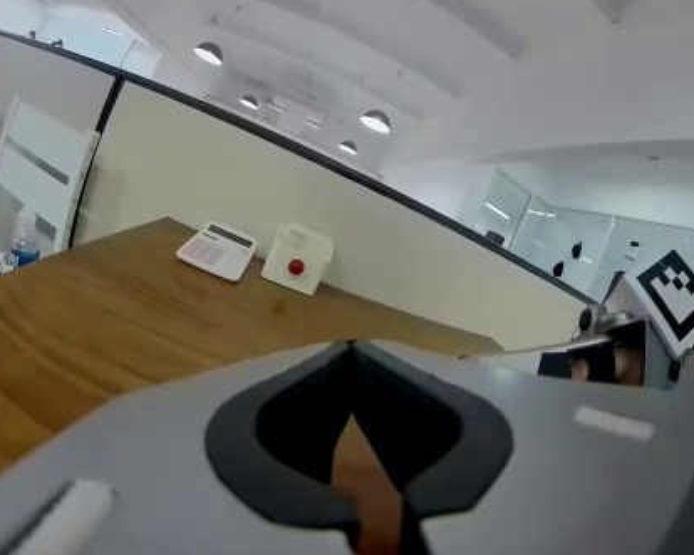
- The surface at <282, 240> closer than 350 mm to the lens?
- no
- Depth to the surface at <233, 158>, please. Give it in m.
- Depth: 0.490 m.
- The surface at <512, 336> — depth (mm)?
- Approximately 804 mm.
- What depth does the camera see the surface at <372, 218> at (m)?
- The depth is 0.585 m.
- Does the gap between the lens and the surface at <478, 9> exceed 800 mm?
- yes
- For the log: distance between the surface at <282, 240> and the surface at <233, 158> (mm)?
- Around 220 mm, point to point.
